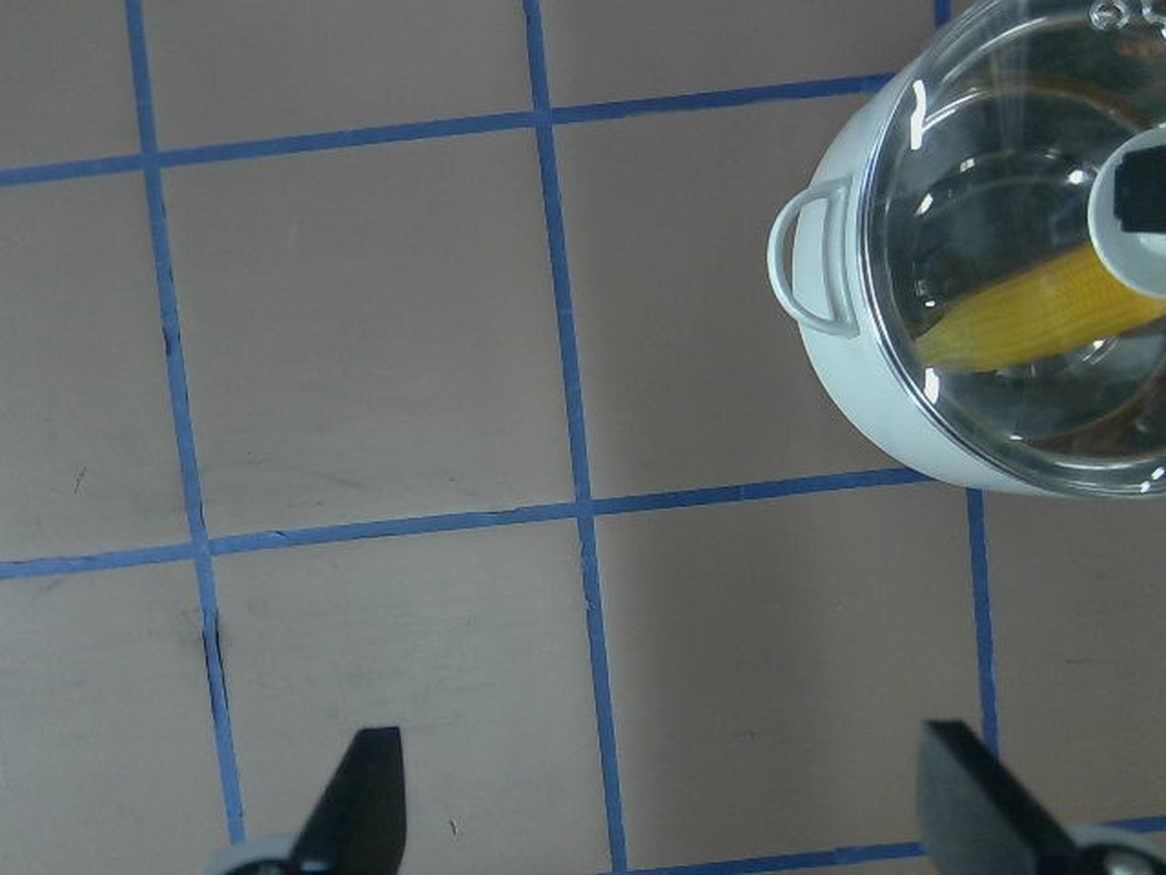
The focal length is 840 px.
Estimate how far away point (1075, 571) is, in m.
0.517
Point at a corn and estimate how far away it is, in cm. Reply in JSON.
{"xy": [1063, 305], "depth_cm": 41.1}
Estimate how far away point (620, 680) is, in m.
0.524
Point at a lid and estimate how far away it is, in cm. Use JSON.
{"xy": [997, 336], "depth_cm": 41.6}
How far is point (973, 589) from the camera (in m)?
0.518
